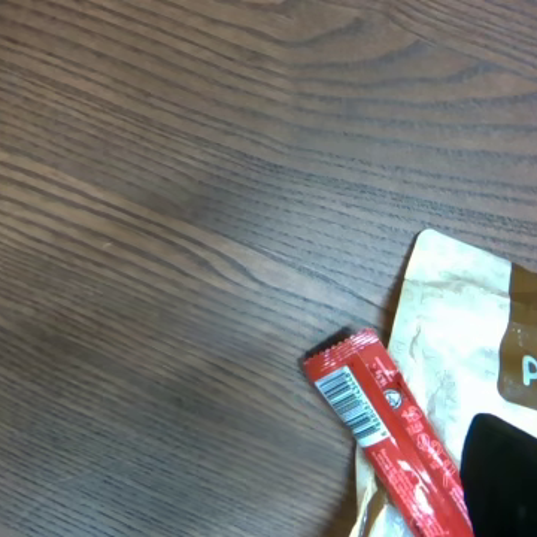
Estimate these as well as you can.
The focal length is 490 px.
Relative to the jaws, the side-to-side position of the red stick packet seen at x=352, y=372 is 6.5 cm right.
The axial distance from the jaws to the red stick packet seen at x=352, y=372 is 9.5 cm.
